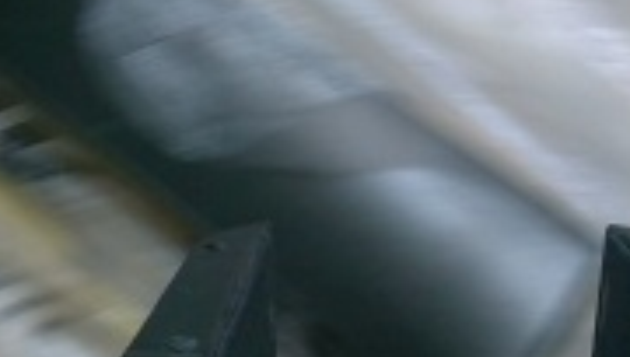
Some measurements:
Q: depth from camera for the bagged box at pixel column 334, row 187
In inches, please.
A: 7.2in.
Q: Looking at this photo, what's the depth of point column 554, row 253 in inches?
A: 6.9in.
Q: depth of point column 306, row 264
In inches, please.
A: 6.9in.
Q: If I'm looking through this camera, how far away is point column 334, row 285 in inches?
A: 6.9in.
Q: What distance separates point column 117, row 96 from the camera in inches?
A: 7.7in.
